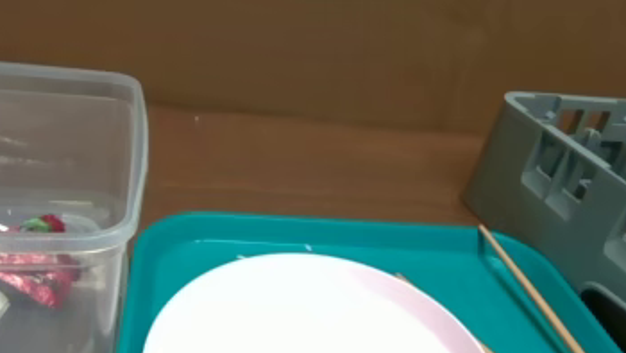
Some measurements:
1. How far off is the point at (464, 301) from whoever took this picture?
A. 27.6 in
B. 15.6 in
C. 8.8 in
B
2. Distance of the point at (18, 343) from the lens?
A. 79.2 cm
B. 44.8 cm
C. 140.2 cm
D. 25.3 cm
D
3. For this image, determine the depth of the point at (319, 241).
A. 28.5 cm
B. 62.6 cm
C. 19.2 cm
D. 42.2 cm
D
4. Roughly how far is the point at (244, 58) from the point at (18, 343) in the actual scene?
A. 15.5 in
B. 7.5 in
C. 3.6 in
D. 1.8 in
A
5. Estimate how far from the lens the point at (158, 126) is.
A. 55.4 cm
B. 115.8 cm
A
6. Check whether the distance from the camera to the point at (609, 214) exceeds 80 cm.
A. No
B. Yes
A
